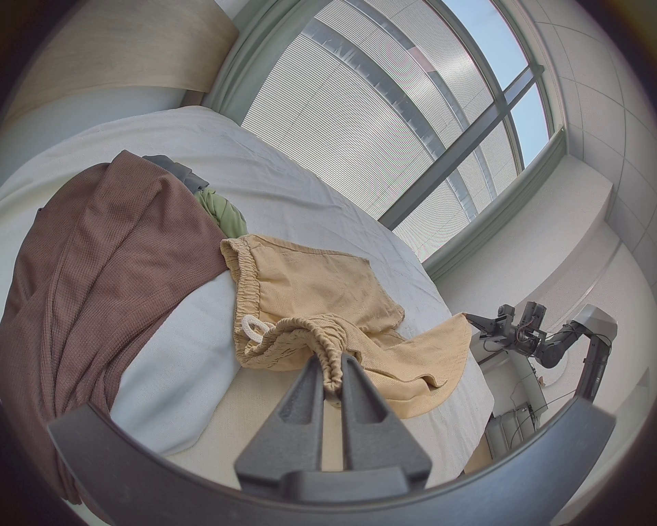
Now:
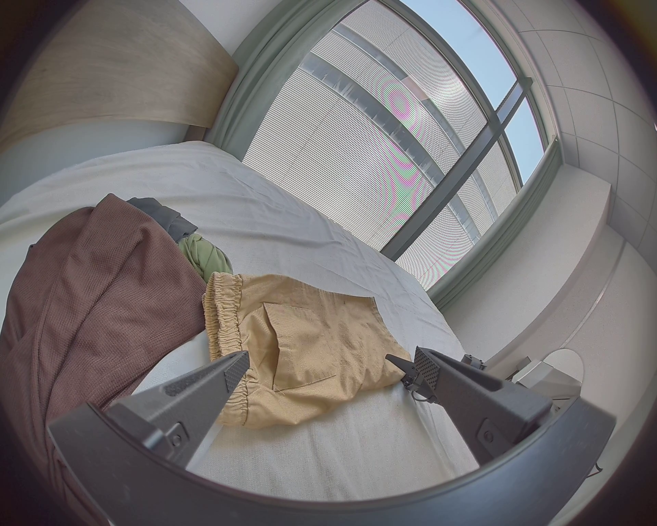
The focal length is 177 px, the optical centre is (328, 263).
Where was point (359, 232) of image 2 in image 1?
[357, 200]
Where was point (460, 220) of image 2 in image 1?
[459, 196]
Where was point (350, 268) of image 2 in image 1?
[350, 232]
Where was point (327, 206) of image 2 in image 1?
[326, 173]
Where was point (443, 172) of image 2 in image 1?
[445, 146]
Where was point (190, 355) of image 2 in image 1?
[215, 294]
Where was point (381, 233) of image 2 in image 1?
[377, 204]
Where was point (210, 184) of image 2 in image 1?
[213, 146]
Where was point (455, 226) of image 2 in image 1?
[453, 202]
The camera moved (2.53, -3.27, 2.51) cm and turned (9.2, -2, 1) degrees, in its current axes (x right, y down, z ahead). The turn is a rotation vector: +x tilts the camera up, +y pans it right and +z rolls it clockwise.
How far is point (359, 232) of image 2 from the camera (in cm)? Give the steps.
Same point in image 1: (357, 200)
Lens distortion: small
With the camera's turn undone = (357, 200) rotated by (-9.2, 2, -1) degrees = (361, 230)
Disparity in x = 361 - 359 = 2 px, too small to triangulate
Depth by eye ≈ 140.6 cm
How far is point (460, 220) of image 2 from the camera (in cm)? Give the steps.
Same point in image 1: (459, 196)
Lens distortion: too large to triangulate
Depth by eye ≈ 137.2 cm
